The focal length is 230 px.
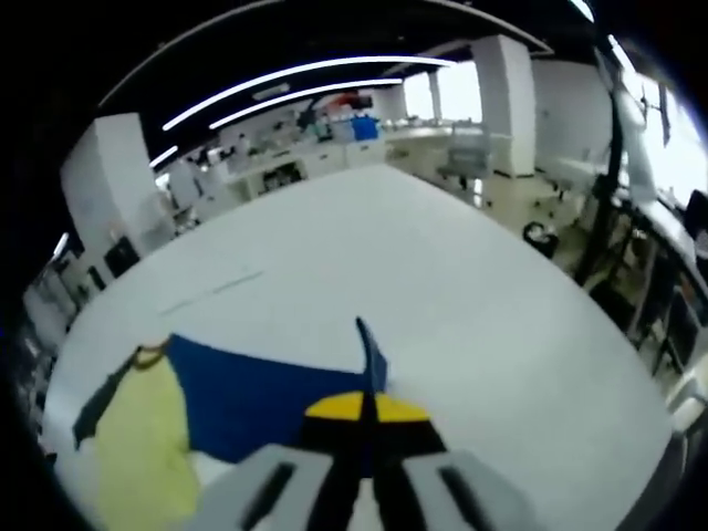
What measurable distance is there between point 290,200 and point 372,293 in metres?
0.568

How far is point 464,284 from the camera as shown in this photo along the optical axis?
29.2 centimetres

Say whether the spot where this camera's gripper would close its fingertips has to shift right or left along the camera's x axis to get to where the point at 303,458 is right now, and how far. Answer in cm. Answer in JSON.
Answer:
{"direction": "left", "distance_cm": 2.9}

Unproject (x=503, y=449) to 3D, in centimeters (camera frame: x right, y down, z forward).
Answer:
(12.0, 13.8, 13.5)

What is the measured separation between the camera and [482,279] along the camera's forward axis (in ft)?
0.963

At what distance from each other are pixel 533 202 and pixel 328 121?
500.1cm

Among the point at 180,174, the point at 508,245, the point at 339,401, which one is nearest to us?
the point at 339,401

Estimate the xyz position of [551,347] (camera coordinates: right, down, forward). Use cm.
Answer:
(21.0, 6.7, 19.1)

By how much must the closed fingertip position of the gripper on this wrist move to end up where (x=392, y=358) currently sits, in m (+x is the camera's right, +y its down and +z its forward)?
(0.018, 0.019, 0.105)

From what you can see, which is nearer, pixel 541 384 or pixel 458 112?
pixel 541 384

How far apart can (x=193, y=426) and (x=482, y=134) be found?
2745 mm

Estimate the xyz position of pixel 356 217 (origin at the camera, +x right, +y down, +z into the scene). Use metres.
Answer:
(-0.015, -0.156, 0.503)

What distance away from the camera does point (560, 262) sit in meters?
1.331

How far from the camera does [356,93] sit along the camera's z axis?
4776mm

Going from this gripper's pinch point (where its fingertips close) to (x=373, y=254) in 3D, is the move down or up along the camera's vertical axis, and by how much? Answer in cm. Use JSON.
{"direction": "up", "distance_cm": 10.8}

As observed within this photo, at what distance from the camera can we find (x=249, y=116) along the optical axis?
175.10 inches

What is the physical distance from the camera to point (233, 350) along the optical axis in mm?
274

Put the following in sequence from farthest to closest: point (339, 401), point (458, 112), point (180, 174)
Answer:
point (458, 112) > point (180, 174) > point (339, 401)

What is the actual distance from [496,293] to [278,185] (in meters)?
4.724

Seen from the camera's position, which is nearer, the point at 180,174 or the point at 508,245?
the point at 508,245

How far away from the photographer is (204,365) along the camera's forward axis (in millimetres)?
254

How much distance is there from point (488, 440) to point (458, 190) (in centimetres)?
273.3

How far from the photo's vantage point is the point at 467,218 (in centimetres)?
42.8

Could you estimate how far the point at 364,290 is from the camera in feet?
1.045

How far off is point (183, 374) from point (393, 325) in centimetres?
30.5

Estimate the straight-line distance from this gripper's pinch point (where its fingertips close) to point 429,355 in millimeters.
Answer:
115

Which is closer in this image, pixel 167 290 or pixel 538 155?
pixel 167 290
